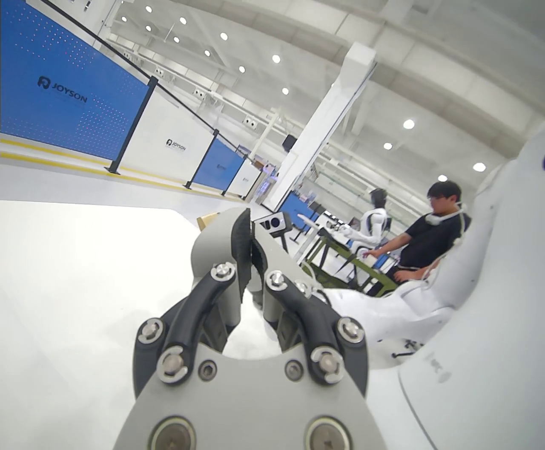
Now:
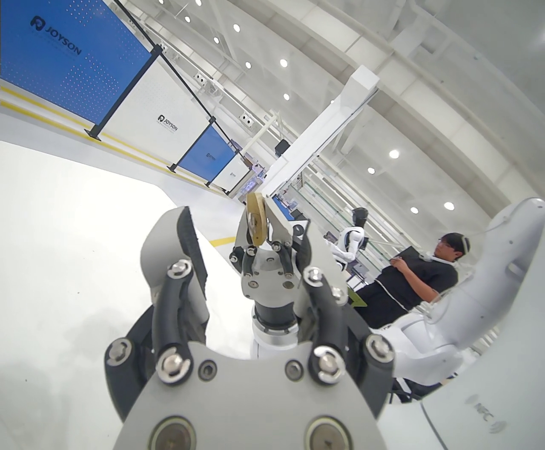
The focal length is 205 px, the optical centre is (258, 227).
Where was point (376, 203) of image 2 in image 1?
[399, 179]
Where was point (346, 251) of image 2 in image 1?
[370, 235]
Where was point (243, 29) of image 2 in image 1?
[231, 36]
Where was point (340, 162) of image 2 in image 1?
[353, 144]
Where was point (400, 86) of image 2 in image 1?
[399, 54]
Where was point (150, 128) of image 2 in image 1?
[161, 154]
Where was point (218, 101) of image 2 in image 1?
[219, 111]
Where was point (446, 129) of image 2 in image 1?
[457, 88]
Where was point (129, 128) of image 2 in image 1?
[143, 156]
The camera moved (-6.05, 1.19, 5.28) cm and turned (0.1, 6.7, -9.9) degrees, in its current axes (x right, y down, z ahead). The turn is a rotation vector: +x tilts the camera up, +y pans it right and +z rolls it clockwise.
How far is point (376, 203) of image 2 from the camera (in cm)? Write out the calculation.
In image 1: (399, 179)
Lens distortion: small
Corrected for the turn = (399, 179) rotated by (-0.1, -6.7, 9.9) degrees = (372, 204)
Shift in x = 372 - 376 = -4 px, too small to triangulate
Depth: about 601.9 cm
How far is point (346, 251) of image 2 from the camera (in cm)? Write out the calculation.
In image 1: (370, 235)
Lens distortion: small
Corrected for the turn = (370, 235) rotated by (-0.1, -6.7, 9.9) degrees = (338, 251)
Shift in x = 338 - 346 = -8 px, too small to triangulate
Depth: about 249.8 cm
